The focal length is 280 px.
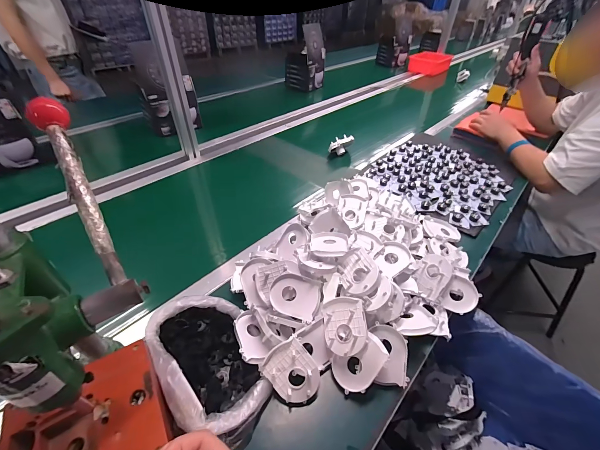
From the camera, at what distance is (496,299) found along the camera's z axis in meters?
1.259

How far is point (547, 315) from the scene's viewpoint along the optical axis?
1.180 metres

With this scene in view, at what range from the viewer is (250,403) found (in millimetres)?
367

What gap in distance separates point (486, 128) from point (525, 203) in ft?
0.950

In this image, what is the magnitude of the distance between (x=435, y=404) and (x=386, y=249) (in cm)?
47.6

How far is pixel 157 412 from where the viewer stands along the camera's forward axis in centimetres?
32.3

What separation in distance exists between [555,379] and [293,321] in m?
0.609

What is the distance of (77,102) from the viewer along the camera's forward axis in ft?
4.292

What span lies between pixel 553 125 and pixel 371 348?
1.149 m

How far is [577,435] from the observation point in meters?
0.616

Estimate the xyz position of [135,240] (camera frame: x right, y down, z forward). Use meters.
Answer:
(-0.458, 0.044, 0.778)

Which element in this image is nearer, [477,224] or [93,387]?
[93,387]

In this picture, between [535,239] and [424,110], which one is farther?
[424,110]

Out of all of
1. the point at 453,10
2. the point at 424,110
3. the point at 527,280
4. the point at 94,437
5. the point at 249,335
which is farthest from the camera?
the point at 424,110

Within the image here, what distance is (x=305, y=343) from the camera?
429mm

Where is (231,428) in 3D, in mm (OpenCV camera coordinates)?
(-83, 247, 339)

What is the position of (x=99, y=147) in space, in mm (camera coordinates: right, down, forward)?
(-1117, -434, 1560)

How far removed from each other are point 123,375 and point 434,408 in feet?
2.284

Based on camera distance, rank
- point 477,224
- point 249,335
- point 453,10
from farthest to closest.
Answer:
point 453,10
point 477,224
point 249,335

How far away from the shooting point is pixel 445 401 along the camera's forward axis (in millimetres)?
689

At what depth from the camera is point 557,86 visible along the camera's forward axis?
3.349ft

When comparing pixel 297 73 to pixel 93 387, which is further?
pixel 297 73

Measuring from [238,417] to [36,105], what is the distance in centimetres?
41.5
